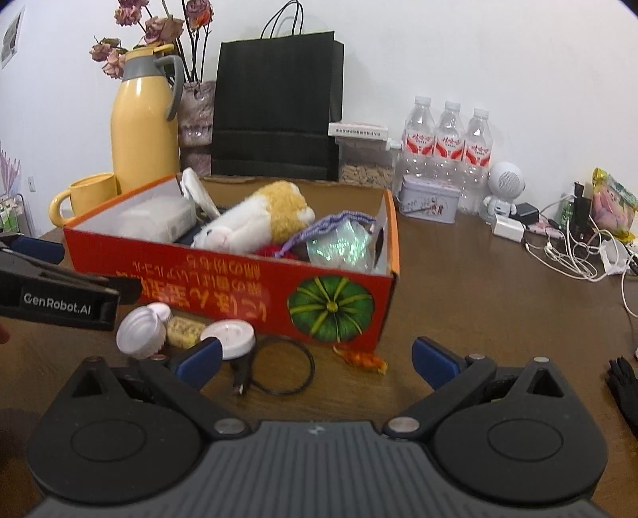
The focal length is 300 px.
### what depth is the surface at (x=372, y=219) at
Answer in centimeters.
31.6 cm

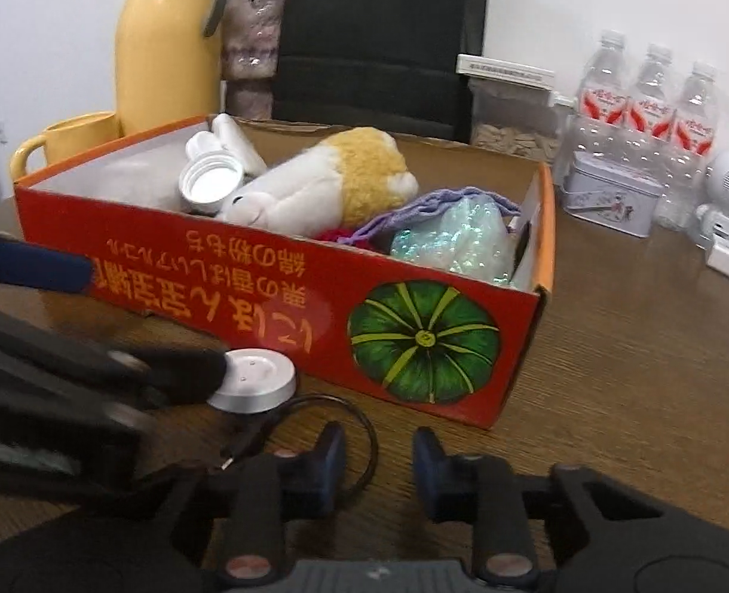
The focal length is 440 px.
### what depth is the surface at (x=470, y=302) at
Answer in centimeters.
15.0 cm

